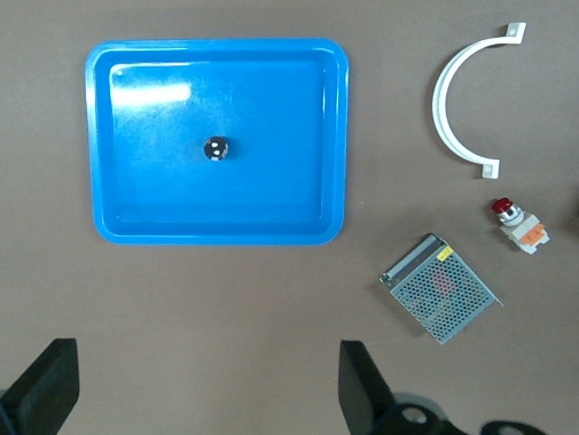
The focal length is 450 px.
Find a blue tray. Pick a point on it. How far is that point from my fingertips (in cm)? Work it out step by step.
Where the fingertips would meet: pixel (208, 364), depth ≈ 16.4 cm
Blue tray: pixel (270, 96), depth ≈ 59.2 cm
Ahead = object depth - fingertip depth = 59.2 - 16.4 = 42.8 cm
Right of the fingertips ≈ 5.5 cm
Down from the fingertips ≈ -19.5 cm
Straight-line distance = sqrt(ahead^2 + right^2 + down^2) = sqrt(42.8^2 + 5.5^2 + (-19.5)^2) = 47.4 cm
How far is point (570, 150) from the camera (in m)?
0.599
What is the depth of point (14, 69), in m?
0.592
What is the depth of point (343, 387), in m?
0.145
